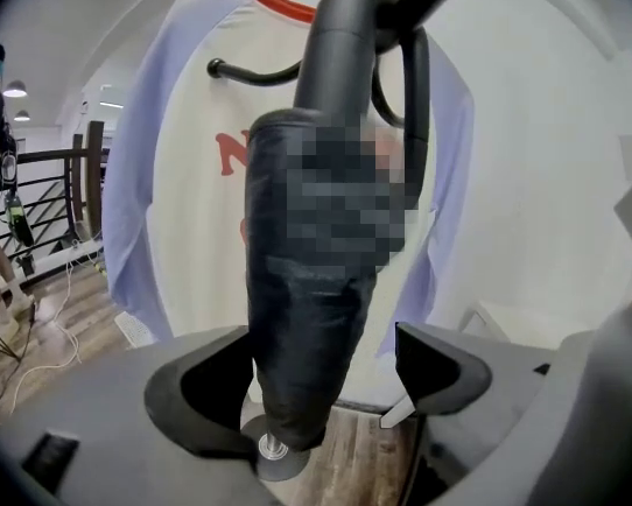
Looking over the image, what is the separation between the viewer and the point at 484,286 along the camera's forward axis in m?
0.38

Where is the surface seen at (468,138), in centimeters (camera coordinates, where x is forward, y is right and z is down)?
(17.1, 22.0, -16.2)

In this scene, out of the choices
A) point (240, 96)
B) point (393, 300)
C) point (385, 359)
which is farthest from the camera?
point (385, 359)

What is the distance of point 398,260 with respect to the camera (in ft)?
0.81

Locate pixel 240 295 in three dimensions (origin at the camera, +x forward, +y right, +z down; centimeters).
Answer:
(22.8, -10.1, 5.8)

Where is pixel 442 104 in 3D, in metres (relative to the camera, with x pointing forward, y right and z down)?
(0.155, 0.171, -0.199)

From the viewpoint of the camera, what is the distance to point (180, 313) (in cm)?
23.0

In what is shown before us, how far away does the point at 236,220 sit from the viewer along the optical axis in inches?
7.43

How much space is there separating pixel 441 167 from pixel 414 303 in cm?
22.6

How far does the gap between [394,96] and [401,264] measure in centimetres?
22.7

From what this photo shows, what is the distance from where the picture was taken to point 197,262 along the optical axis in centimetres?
20.1

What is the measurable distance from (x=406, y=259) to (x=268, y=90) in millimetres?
274

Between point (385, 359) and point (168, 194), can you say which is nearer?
point (168, 194)

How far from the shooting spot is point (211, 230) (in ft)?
0.62

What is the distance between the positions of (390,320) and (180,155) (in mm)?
390

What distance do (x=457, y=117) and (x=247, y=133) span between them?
0.927ft

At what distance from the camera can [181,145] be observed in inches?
5.61

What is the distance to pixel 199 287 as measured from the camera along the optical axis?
0.702 feet

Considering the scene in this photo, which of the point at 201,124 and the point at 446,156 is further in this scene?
the point at 446,156

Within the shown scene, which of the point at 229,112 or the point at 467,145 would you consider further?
the point at 467,145

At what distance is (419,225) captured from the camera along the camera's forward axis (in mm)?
223

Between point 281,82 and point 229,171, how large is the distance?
103 mm

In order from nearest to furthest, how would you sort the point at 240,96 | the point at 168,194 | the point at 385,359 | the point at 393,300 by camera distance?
the point at 240,96 → the point at 168,194 → the point at 393,300 → the point at 385,359
